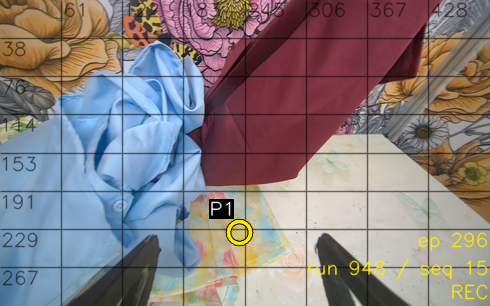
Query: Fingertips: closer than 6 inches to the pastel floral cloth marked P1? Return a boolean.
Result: False
